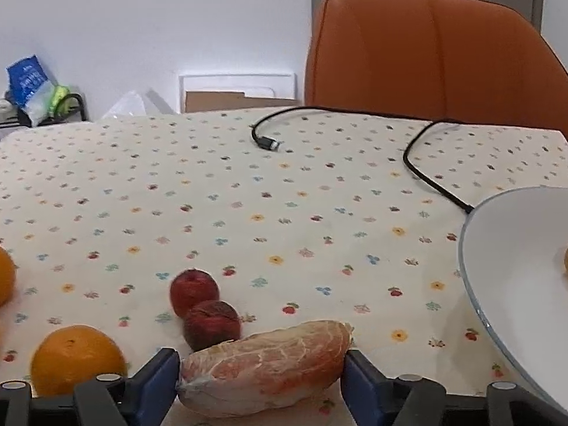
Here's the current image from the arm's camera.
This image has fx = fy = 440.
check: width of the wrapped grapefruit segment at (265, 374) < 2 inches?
yes
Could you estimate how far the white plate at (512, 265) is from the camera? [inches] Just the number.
8.1
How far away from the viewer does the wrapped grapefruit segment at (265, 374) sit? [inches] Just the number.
4.9
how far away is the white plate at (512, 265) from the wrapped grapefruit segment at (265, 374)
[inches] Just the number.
6.2
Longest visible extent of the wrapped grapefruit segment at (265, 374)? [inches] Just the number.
2.1
